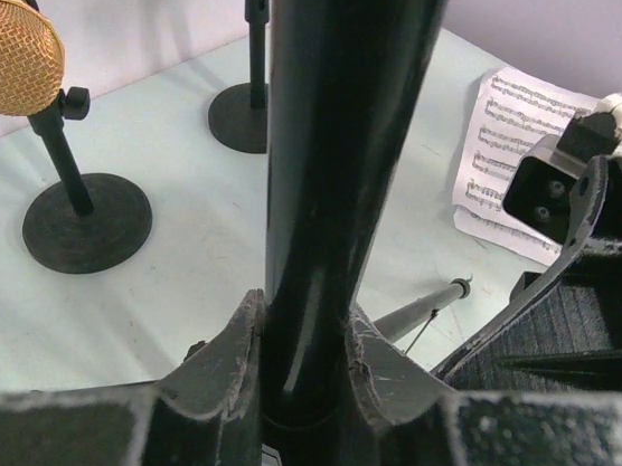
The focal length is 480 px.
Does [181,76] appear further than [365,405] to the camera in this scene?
Yes

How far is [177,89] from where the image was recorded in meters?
0.596

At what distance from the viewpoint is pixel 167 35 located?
0.601 m

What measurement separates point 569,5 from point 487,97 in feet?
0.566

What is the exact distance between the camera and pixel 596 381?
0.442 feet

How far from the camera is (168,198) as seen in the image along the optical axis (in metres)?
0.488

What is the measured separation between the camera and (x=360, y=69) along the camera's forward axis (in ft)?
0.191

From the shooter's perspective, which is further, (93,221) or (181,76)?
(181,76)

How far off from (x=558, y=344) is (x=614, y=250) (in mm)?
38

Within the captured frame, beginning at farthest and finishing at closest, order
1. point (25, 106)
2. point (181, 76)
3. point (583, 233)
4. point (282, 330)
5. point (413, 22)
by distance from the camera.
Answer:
point (181, 76) → point (25, 106) → point (583, 233) → point (282, 330) → point (413, 22)

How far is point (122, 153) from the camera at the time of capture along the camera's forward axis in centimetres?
52.2

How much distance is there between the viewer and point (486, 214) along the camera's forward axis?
0.507 metres

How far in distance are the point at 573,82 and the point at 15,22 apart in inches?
27.99

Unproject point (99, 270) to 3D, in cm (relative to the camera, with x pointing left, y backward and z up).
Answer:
(18.8, -42.6, -3.4)

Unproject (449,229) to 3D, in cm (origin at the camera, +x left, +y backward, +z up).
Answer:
(-14.3, -49.5, 0.3)

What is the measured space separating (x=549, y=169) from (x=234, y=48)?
0.535 metres

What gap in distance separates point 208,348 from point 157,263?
362 mm

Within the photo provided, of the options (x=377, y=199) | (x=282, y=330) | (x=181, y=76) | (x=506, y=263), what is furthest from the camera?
(x=181, y=76)

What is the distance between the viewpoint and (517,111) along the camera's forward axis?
0.628 metres

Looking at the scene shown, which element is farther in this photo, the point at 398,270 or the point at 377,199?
the point at 398,270

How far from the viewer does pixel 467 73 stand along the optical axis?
0.677 meters

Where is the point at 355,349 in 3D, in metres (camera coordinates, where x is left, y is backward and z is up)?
(-0.009, -0.097, -0.024)

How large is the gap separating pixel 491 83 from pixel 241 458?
2.246 feet
